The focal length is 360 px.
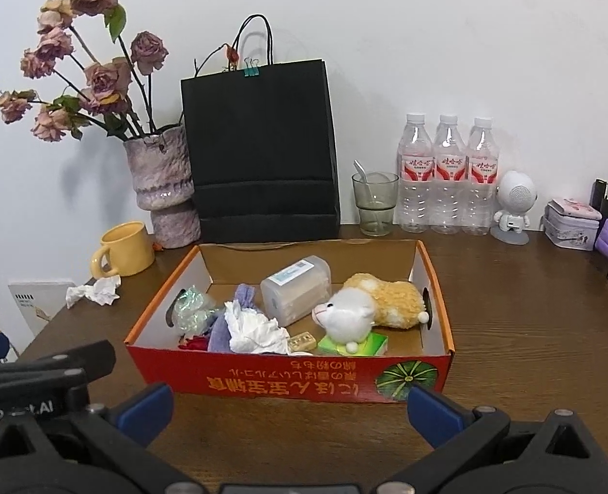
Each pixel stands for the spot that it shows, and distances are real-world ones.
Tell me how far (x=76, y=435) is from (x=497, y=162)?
27.37 inches

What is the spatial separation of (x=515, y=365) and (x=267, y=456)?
0.962ft

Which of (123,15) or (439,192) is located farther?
(439,192)

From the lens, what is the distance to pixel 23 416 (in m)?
0.063

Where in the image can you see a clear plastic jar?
(296, 288)

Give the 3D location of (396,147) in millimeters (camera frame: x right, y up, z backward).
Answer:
(175, 193, -659)

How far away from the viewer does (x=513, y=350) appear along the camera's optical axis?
369 millimetres

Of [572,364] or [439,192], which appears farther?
[439,192]

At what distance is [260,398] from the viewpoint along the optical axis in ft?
1.141

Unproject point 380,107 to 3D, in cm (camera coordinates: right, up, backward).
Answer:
(14.1, 26.4, -62.6)

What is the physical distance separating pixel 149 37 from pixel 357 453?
0.623 m

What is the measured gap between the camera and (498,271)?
0.531 meters

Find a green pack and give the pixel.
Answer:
(364, 348)

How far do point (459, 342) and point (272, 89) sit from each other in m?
0.463

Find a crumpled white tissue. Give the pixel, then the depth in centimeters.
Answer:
[255, 332], 37.5 centimeters

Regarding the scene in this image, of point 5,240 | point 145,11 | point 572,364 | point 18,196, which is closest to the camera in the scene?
point 572,364

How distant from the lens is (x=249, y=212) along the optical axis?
0.640 meters

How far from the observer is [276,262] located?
525mm

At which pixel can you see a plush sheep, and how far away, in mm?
(364,313), 359 mm

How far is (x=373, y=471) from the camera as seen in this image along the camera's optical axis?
0.261 metres

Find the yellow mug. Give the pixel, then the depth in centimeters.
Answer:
(124, 250), 60.3 centimeters

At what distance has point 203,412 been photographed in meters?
0.333
